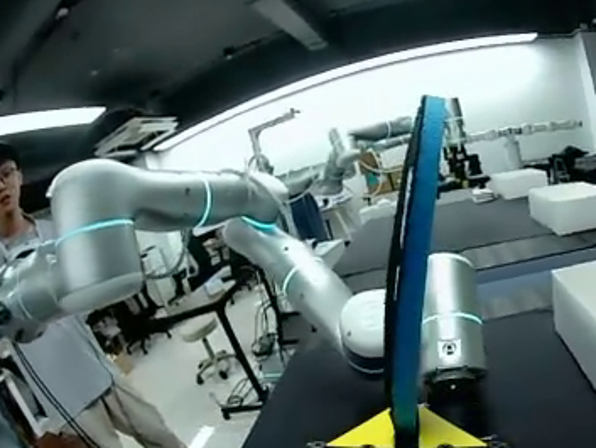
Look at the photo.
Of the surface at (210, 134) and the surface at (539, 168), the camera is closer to the surface at (539, 168).
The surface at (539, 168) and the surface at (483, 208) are 7 ft apart.
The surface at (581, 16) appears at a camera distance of 10 ft.
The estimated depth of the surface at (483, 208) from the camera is 6 ft.
